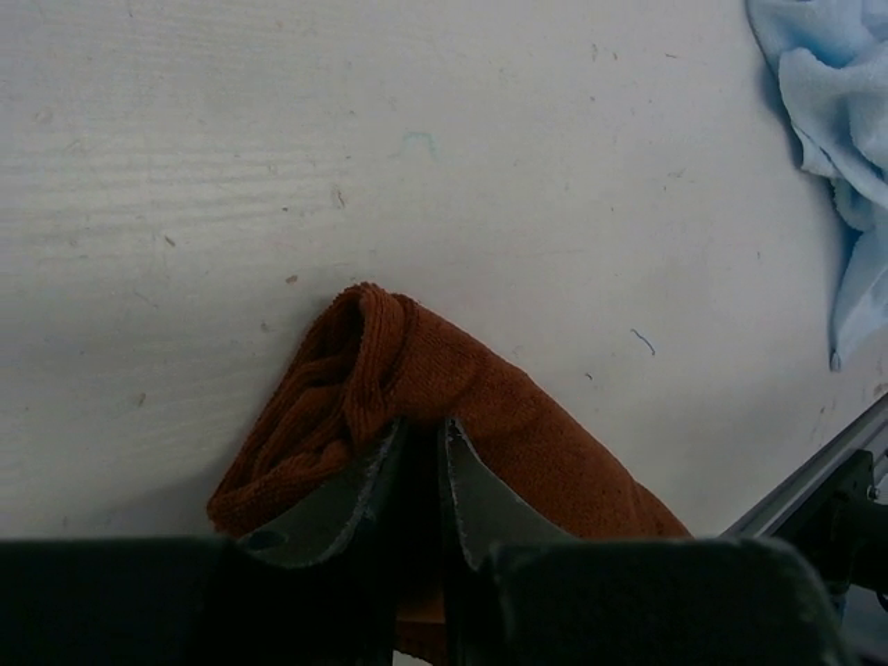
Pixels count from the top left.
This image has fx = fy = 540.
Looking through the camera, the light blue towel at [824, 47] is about 31.3 centimetres away.
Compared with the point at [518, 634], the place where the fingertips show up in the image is higher.
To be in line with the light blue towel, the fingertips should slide 22.8 centimetres to the right.
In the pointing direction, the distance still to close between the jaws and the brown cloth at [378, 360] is 1.1 centimetres.
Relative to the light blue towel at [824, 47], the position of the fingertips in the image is lower.
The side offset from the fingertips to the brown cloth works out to 1.2 centimetres to the left.
